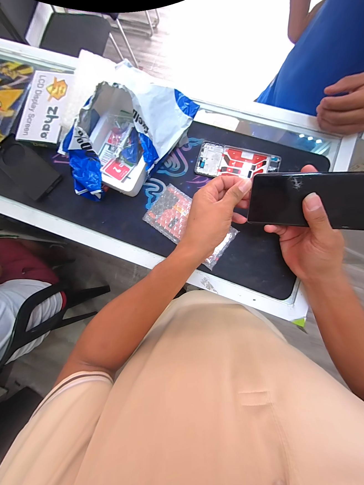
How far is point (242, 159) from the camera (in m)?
0.336
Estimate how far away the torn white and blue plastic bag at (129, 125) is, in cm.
29.9
